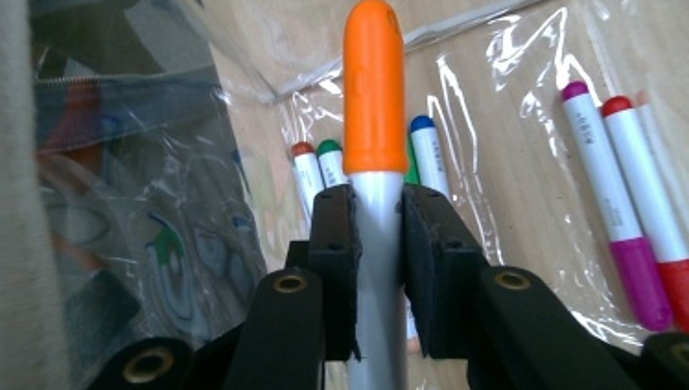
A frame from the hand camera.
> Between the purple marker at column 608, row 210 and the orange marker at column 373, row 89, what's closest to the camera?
the orange marker
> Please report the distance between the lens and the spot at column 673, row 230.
20.0 cm
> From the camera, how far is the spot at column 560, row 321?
6.1 cm
